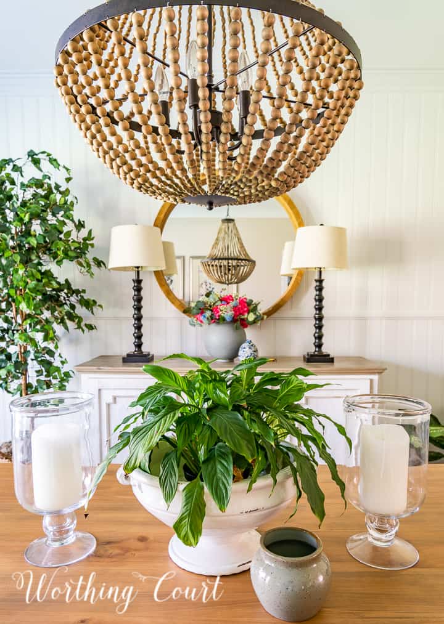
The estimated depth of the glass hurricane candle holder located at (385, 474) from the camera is 92cm.
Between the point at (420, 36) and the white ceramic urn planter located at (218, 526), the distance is 235cm.
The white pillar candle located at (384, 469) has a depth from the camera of 92cm.
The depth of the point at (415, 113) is 274cm.
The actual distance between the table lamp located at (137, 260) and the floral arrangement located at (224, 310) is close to 47cm.
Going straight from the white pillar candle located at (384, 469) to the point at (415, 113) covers 236cm.
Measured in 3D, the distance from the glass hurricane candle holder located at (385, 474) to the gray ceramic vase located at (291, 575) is 26cm.
